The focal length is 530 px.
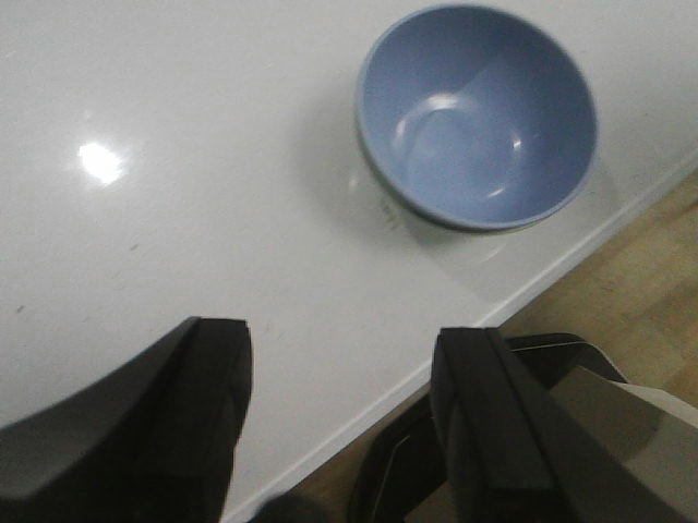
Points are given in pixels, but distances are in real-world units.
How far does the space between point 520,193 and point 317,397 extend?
0.17 m

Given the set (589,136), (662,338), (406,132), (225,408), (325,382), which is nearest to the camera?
(225,408)

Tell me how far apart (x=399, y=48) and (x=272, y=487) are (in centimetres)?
26.5

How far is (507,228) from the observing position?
0.28 m

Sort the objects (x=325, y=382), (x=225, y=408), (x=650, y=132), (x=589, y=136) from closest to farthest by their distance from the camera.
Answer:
(x=225, y=408), (x=589, y=136), (x=325, y=382), (x=650, y=132)

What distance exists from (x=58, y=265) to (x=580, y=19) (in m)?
0.39

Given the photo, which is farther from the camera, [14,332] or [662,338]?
[662,338]

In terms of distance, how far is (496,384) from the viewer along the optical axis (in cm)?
9.4

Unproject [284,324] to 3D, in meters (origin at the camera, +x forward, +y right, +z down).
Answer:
(0.331, -0.041, 0.054)

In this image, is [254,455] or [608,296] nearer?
[254,455]

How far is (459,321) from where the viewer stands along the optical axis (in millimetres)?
334

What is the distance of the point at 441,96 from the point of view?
34.8 centimetres

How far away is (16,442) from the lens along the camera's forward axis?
0.07m

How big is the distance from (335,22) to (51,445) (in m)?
0.36

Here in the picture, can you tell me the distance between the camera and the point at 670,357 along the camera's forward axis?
1181 millimetres

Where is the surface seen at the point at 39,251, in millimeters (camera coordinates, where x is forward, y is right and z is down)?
(339, -195, 9)

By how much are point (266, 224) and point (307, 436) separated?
13.2 centimetres

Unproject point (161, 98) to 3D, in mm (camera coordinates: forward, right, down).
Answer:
(366, -128, -94)

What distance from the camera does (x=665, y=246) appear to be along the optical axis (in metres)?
1.24

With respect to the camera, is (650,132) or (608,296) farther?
(608,296)

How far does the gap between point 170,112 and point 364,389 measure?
0.22 m

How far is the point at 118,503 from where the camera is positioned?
7.5cm

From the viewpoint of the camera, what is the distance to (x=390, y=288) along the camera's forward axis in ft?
1.11
